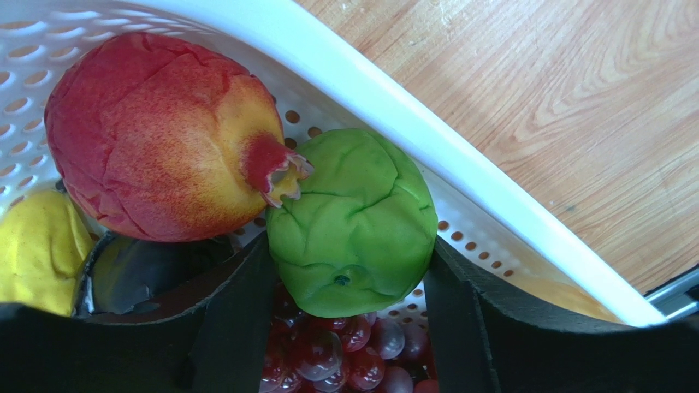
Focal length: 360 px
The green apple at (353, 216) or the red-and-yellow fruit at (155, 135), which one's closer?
The red-and-yellow fruit, I think.
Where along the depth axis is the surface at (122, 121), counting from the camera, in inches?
I'd estimate 3.4 inches.
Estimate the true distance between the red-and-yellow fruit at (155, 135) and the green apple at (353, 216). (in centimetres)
5.9 centimetres or so.
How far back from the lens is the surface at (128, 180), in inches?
Roughly 3.5 inches from the viewpoint.
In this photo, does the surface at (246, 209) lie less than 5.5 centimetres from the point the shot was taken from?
No
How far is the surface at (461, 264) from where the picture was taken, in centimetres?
Around 11.0 centimetres.
